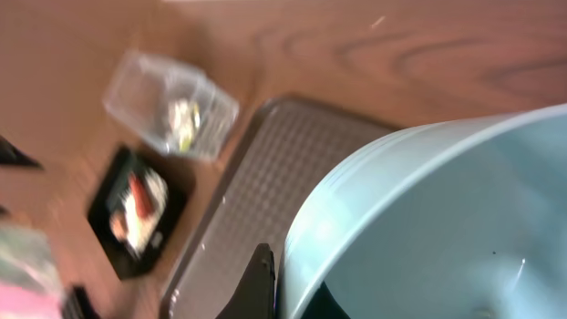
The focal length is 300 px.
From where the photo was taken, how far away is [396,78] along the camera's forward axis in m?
0.361

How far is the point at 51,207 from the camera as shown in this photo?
0.887m

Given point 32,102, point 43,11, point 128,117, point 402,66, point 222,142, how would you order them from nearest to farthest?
point 402,66, point 222,142, point 128,117, point 43,11, point 32,102

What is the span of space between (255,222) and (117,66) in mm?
734

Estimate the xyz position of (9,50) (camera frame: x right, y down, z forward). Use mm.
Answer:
(-651, -259, 692)

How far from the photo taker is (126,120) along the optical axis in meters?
0.553

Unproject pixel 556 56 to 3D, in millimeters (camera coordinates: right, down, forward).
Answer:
(255, -97, 275)

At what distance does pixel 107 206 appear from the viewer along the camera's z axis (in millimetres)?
670

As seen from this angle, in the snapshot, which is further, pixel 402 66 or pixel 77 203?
pixel 77 203

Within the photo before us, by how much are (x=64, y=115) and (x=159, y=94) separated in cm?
35.6

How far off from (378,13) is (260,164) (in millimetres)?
270

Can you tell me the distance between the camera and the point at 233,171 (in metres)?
0.471

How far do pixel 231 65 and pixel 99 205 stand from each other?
43.5 centimetres

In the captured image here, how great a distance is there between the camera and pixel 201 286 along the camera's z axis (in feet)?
1.457

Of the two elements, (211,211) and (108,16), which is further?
(108,16)

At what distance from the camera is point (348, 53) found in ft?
1.360

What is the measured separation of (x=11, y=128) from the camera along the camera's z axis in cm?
74.9

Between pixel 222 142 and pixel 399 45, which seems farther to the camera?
pixel 222 142

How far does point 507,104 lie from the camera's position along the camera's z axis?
0.940ft

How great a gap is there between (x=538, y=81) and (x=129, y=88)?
68.0 centimetres

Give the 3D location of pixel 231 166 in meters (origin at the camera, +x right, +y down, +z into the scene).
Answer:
(-0.083, 0.011, 0.471)

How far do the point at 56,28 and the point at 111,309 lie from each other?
2.263 ft

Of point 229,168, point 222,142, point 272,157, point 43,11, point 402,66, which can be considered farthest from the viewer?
point 43,11
